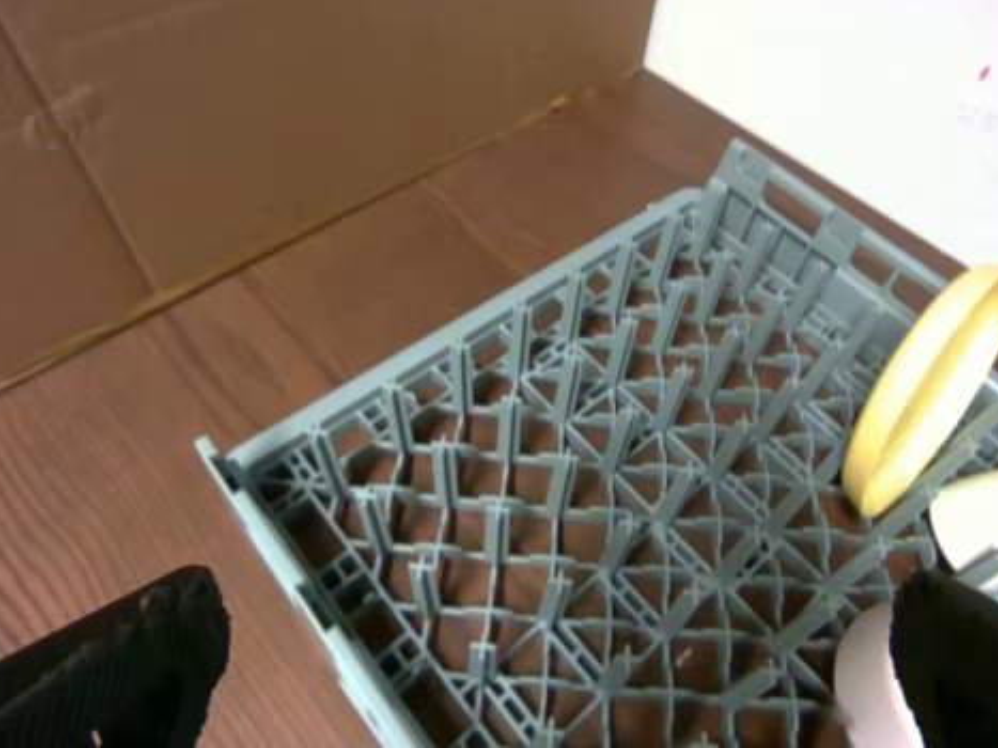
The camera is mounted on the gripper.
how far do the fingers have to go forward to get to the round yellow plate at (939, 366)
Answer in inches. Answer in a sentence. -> Along the gripper's pointing direction, the round yellow plate lies ahead of the fingertips by 12.1 in.
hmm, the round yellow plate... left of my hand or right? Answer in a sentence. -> Horizontally, the round yellow plate is offset from the gripper to the right.
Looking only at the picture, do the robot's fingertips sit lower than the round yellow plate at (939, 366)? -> Yes.
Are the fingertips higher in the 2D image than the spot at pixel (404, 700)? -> Yes.
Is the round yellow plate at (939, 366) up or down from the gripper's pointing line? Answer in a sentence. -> In the gripper's frame, pointing straight at the round yellow plate at (939, 366) requires the gripper to move down.
